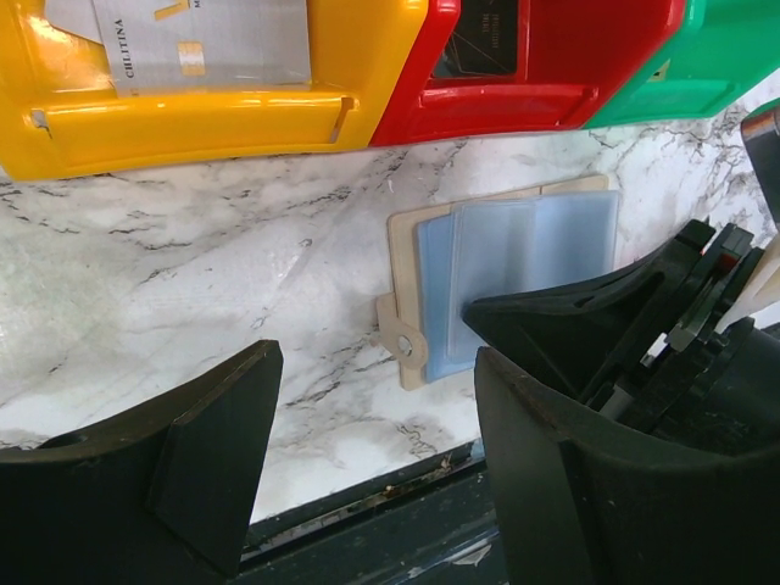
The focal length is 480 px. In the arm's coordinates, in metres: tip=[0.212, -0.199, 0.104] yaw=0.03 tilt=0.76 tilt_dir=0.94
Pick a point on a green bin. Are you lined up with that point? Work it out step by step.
Green bin: at (724, 49)
Where the gripper would land if lowered straight down: (282, 287)
Gap right in the image ≈ 0.259 m
Gap up in the image ≈ 0.117 m
Image right, in the arm's axes = (cos(yaw), sin(yaw)) = (cos(0.03), sin(0.03)) = (1.000, 0.030)
Image up, in the arm's axes = (-sin(yaw), cos(yaw)) = (-0.030, 1.000)
Move = gap right × image right + gap up × image up = 0.259 × (1.000, 0.030) + 0.117 × (-0.030, 1.000) = (0.255, 0.125) m
New position = tip + move = (0.212, -0.199) + (0.255, 0.125) = (0.467, -0.074) m
Length of the move = √(0.255² + 0.125²) = 0.284 m
Lined up (within 0.02 m)? 0.284 ≥ 0.02, so no
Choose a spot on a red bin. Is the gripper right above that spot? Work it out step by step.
Red bin: at (580, 49)
Where the gripper would land if lowered straight down: (282, 287)
Gap right in the image ≈ 0.136 m
Gap up in the image ≈ 0.107 m
Image right, in the arm's axes = (cos(yaw), sin(yaw)) = (cos(0.03), sin(0.03)) = (1.000, 0.030)
Image up, in the arm's axes = (-sin(yaw), cos(yaw)) = (-0.030, 1.000)
Move = gap right × image right + gap up × image up = 0.136 × (1.000, 0.030) + 0.107 × (-0.030, 1.000) = (0.133, 0.111) m
New position = tip + move = (0.212, -0.199) + (0.133, 0.111) = (0.345, -0.088) m
Length of the move = √(0.133² + 0.111²) = 0.173 m
Lined up (within 0.02 m)? 0.173 ≥ 0.02, so no
